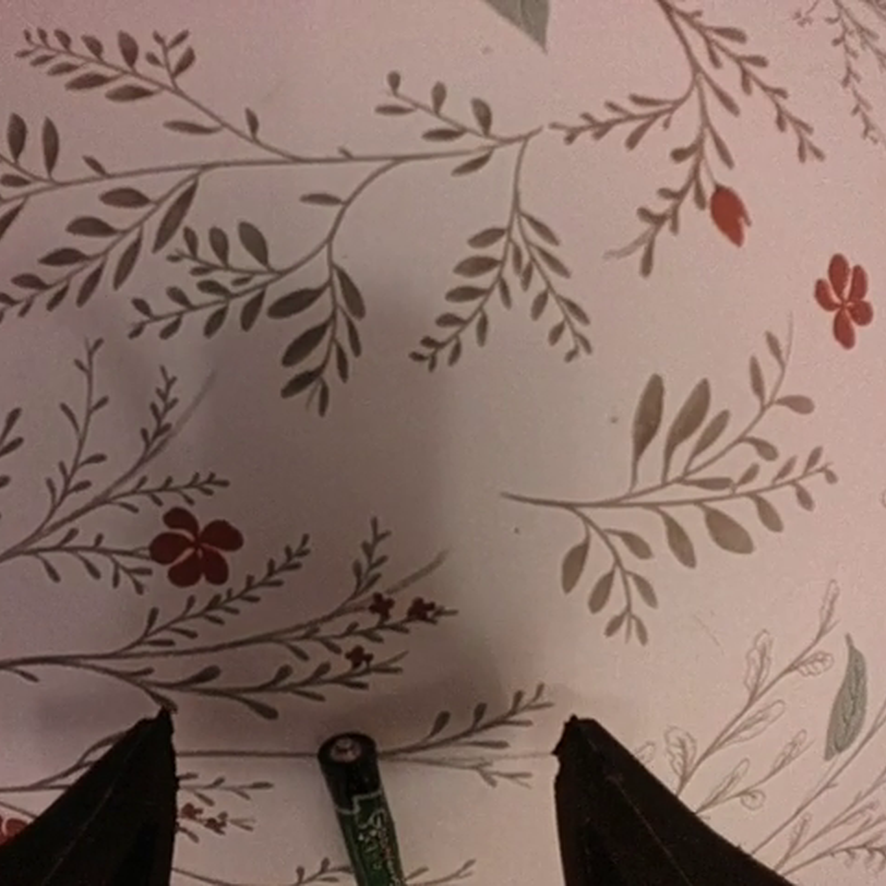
**Range to the green battery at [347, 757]?
1) 6.4 in
2) 3.8 in
3) 10.6 in
4) 2.3 in**
2

